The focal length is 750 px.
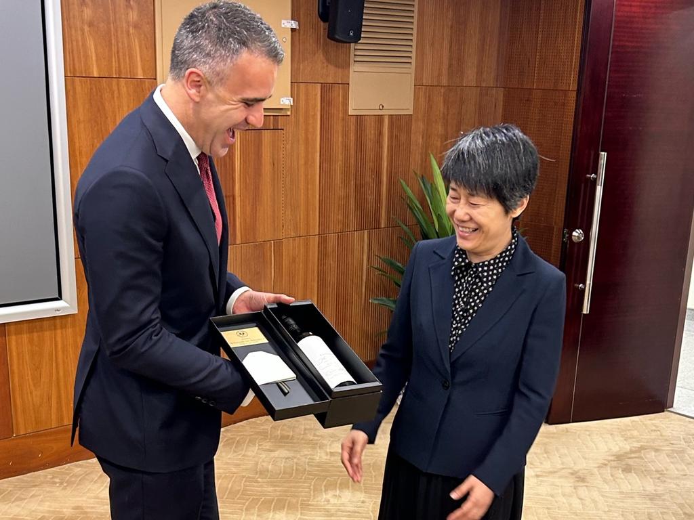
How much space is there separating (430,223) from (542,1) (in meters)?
1.37

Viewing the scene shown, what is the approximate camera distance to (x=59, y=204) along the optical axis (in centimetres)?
321

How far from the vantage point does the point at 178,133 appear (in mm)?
1690

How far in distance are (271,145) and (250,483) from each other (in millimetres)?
1646

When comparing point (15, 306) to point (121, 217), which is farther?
point (15, 306)

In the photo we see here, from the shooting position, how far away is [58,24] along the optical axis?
303 cm

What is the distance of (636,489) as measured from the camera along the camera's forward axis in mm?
3492

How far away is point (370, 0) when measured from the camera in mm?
3930

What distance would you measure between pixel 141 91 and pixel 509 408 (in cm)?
232

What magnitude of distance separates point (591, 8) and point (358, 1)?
1.11m

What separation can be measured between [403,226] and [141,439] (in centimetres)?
266

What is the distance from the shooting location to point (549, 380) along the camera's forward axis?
5.76 ft

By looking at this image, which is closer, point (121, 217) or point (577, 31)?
point (121, 217)

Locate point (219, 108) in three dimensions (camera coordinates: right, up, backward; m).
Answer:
(-0.28, 0.34, -1.67)

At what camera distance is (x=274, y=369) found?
177cm

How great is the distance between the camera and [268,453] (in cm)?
373

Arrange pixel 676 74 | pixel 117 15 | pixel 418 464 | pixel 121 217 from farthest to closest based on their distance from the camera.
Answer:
pixel 676 74 > pixel 117 15 > pixel 418 464 > pixel 121 217

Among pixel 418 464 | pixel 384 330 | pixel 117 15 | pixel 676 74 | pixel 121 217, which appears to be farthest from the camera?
pixel 384 330

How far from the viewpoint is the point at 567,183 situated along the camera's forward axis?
3.92 m

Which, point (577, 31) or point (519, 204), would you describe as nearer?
point (519, 204)

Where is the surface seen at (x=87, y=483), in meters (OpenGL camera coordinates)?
(-1.18, -1.02, -3.40)

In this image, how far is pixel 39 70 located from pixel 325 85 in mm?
1426

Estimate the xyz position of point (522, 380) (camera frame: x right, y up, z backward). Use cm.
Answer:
(41, -28, -175)
